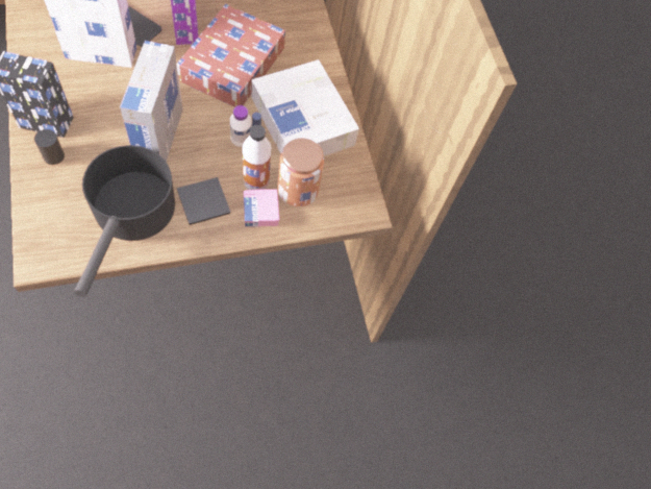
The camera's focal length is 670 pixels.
What depth does the camera see the pot at (x=125, y=195) at?
Options: 63 centimetres | 138 centimetres

138 centimetres

What depth does the camera see the cylinder at (x=49, y=146) at?
Options: 135 centimetres | 72 centimetres | 251 centimetres

135 centimetres

What depth does the camera see the box at (x=304, y=108) at?
Options: 146 centimetres | 92 centimetres

146 centimetres

What depth does the camera see the bottle at (x=240, y=125) at?
Options: 68 centimetres | 141 centimetres | 16 centimetres | 33 centimetres

141 centimetres

What depth does the camera see the point at (x=390, y=81) at?
Options: 156 centimetres | 71 centimetres | 33 centimetres | 342 centimetres

156 centimetres

